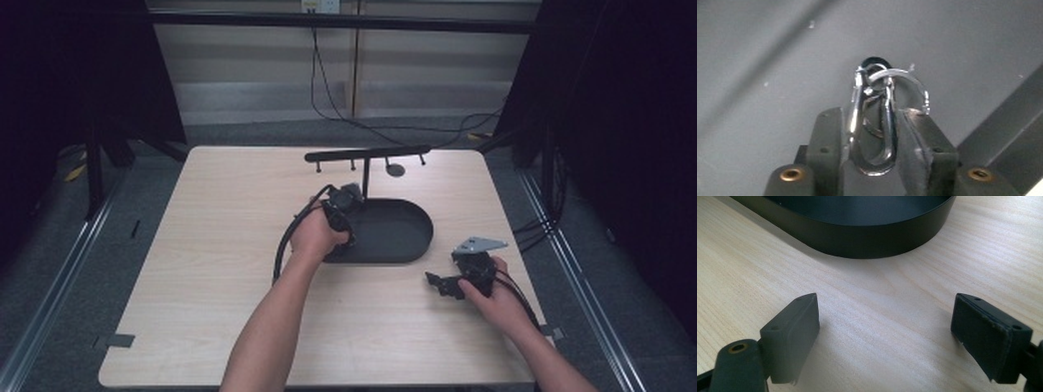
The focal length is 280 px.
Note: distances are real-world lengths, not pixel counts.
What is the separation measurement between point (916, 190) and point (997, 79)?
76mm

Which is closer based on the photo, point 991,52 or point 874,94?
point 874,94

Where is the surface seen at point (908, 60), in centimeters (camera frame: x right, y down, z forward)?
(1.7, -1.7, 12.6)

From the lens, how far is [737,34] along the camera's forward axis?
0.384ft

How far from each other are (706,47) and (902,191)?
0.107 m

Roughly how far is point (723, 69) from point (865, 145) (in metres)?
0.071

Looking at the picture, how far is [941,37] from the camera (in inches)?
5.07

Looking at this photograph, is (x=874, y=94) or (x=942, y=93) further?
(x=942, y=93)

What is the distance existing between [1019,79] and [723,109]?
0.134m

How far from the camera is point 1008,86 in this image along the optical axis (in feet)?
0.432

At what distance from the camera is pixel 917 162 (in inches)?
3.13

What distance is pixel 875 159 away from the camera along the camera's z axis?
0.322 feet

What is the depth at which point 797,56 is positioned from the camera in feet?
0.394

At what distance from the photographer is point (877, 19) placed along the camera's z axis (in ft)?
0.411

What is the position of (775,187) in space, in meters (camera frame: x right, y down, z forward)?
(-0.022, 0.021, 0.063)

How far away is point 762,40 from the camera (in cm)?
11.8

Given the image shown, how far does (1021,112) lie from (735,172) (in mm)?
131

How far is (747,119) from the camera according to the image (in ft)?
0.382

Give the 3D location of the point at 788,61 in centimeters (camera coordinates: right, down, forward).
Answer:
(-3.6, -1.6, 12.0)

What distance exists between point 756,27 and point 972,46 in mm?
97
